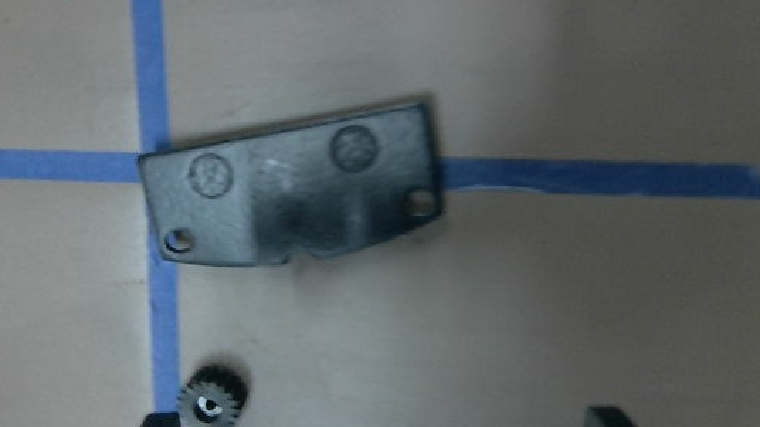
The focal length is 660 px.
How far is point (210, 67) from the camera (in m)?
0.202
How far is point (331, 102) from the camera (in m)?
0.199
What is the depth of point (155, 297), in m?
0.222
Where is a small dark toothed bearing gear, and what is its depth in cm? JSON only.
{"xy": [211, 400], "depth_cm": 22.2}
